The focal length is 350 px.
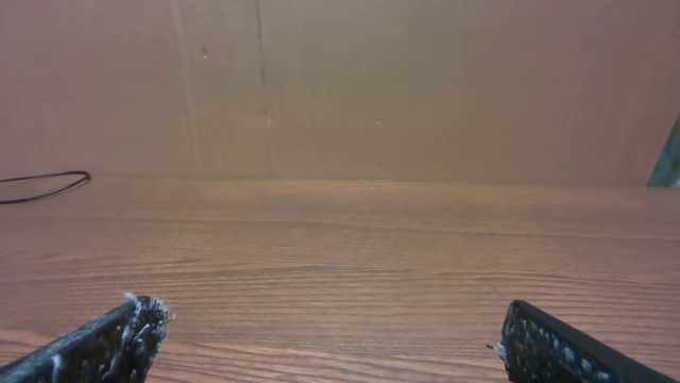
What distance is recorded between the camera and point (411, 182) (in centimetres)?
62.5

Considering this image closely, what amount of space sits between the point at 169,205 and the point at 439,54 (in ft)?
1.62

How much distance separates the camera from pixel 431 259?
0.42 metres

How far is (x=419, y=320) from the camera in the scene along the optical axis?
0.33m

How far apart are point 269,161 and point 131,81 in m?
0.28

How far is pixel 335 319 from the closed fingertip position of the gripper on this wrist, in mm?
258

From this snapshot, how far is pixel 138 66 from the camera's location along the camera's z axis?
59.1 centimetres

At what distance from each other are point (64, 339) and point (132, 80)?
0.66 m

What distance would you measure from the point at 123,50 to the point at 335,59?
36.2cm

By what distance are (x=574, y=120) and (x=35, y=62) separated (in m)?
0.93

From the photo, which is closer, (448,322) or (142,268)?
(448,322)

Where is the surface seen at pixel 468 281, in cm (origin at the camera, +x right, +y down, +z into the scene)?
(14.6, 10.1, 38.2)

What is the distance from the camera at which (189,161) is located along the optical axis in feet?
2.16

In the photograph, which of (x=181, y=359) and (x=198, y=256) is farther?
(x=198, y=256)

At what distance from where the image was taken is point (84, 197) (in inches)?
23.30

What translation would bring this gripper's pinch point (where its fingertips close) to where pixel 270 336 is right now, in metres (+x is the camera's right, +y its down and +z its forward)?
(-0.061, 0.101, 0.224)

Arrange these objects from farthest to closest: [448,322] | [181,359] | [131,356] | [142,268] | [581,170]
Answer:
[581,170] → [142,268] → [448,322] → [181,359] → [131,356]

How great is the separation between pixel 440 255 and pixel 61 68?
70.6 centimetres

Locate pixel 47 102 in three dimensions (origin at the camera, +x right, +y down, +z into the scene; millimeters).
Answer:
(-537, -162, 633)

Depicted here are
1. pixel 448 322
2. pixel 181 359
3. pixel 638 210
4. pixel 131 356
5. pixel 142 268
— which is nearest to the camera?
pixel 131 356

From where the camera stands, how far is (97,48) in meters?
0.58

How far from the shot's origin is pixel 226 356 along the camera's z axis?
30.0 cm

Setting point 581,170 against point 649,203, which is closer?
point 649,203

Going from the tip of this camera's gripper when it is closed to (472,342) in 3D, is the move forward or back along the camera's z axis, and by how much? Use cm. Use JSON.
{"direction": "forward", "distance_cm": 21.5}

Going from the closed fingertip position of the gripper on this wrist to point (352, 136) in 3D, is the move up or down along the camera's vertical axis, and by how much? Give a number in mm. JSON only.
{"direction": "up", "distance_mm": 129}

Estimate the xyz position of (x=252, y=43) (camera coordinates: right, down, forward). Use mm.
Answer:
(-138, -239, 559)

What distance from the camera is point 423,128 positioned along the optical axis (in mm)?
591
